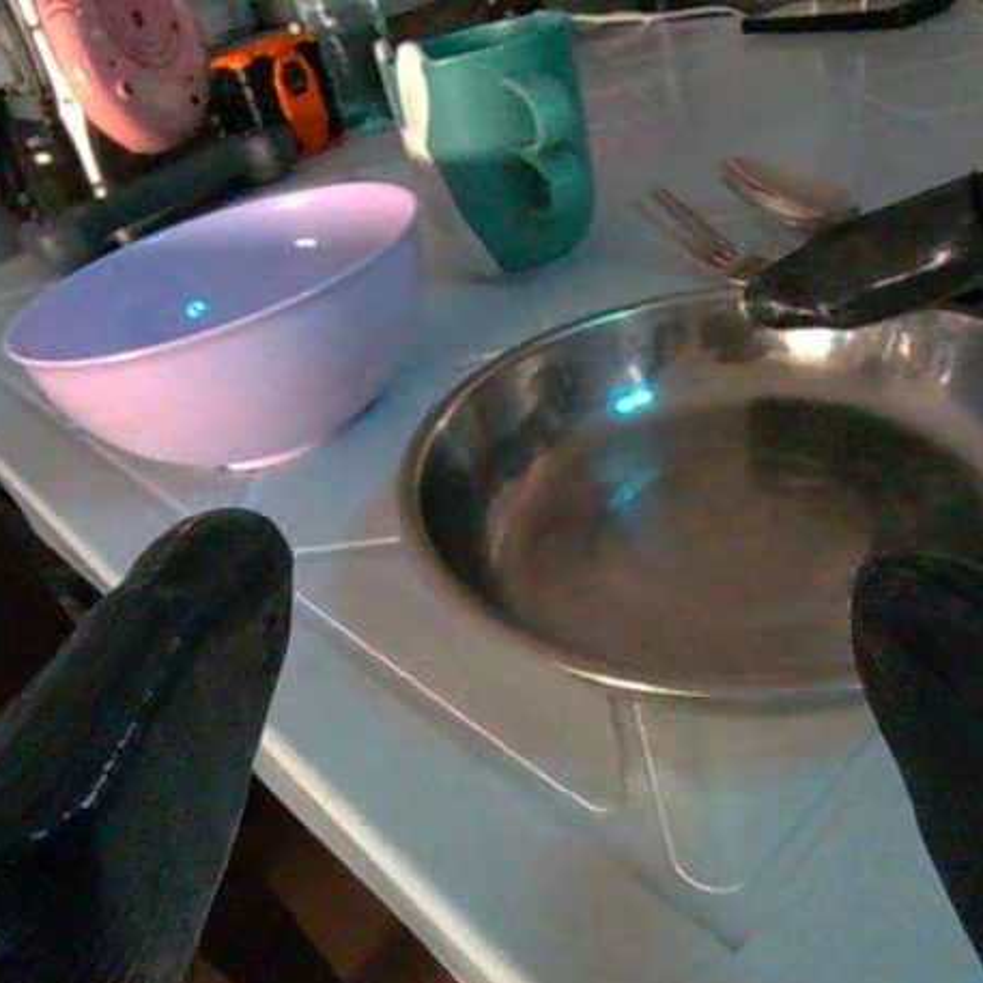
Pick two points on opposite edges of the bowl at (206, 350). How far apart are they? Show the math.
Real size ≈ 12.0 cm
Edge pixels: (56, 405), (420, 273)
Size in the image = sqrt((420 - 56)^2 + (405 - 273)^2) = 387 px
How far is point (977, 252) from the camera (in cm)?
20.5
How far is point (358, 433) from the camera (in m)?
0.292
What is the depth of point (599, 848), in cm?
15.5
